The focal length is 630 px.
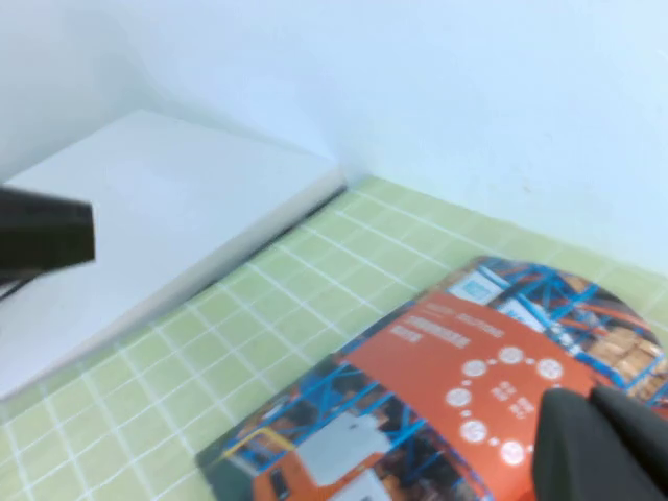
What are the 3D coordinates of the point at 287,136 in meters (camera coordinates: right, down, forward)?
(-0.058, -0.164, 0.804)

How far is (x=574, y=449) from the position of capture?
0.094 m

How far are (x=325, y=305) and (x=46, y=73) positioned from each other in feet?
2.700

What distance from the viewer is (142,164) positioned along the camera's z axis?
98.4 centimetres

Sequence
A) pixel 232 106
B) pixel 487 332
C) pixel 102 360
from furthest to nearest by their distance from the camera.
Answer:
pixel 232 106 → pixel 102 360 → pixel 487 332

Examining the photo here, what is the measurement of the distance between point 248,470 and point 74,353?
12.77 inches

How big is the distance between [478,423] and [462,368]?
0.041m

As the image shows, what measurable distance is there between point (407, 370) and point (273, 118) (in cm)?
46.9

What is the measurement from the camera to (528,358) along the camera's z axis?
40.8cm

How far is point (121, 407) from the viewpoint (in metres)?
0.551

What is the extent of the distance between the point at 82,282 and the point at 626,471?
75.5 cm

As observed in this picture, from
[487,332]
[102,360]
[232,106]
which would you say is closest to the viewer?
[487,332]

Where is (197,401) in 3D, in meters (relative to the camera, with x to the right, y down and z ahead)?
(-0.112, 0.113, 0.527)

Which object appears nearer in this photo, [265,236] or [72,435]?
[72,435]

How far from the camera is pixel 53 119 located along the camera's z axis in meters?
1.150

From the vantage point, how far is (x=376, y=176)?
70.9 centimetres

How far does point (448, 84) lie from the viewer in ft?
1.725

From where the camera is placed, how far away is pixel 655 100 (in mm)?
398

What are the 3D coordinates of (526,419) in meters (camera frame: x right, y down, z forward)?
(0.116, 0.092, 0.383)

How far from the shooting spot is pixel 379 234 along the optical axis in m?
0.628

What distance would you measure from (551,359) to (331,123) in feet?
1.304

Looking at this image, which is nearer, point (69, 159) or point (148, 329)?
point (148, 329)
